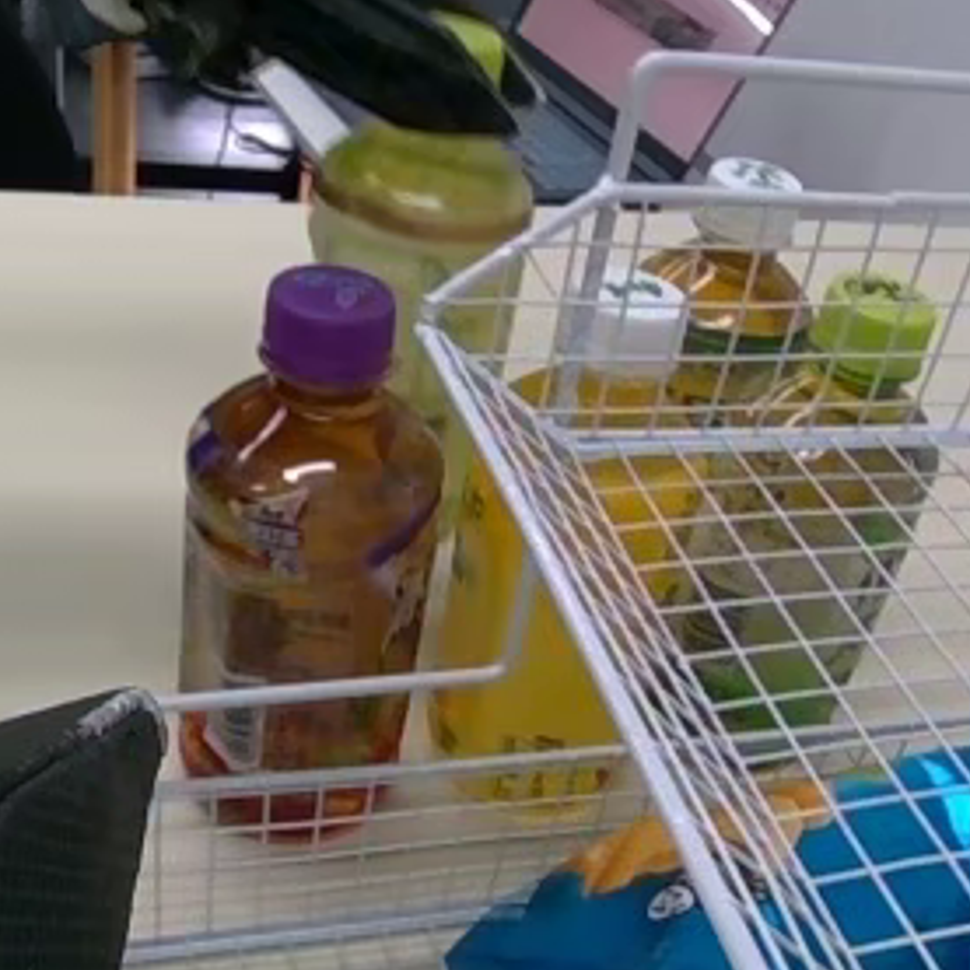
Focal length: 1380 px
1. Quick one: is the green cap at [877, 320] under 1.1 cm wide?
No.
